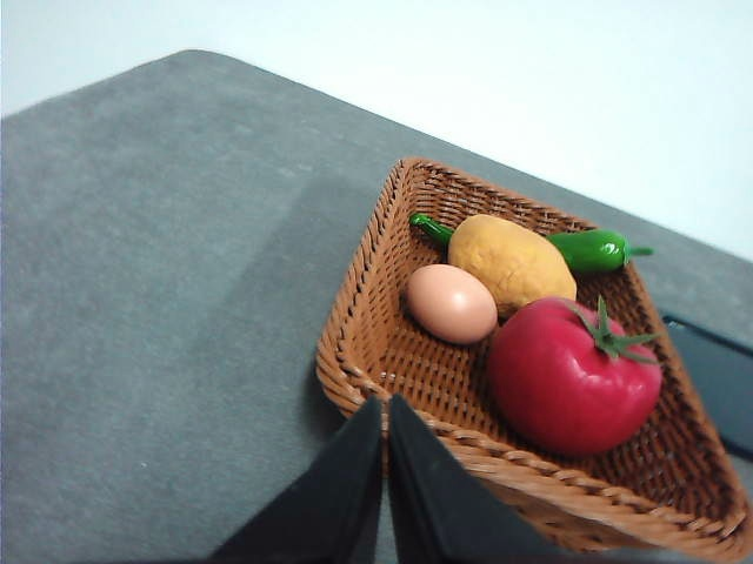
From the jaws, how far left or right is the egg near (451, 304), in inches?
right 1.5 in
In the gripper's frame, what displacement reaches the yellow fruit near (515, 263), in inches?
right 3.3 in / down 1.5 in / forward 8.7 in
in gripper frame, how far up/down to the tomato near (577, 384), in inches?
down 2.3 in
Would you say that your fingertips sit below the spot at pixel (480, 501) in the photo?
no
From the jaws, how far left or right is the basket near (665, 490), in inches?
right 5.2 in
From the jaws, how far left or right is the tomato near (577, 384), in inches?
right 3.4 in
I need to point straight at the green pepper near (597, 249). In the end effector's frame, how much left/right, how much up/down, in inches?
right 6.1 in / down 1.7 in
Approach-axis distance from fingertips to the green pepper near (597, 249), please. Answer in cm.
27.1 cm
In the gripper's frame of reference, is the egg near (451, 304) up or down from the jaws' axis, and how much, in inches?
down 2.0 in
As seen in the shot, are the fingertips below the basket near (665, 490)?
no
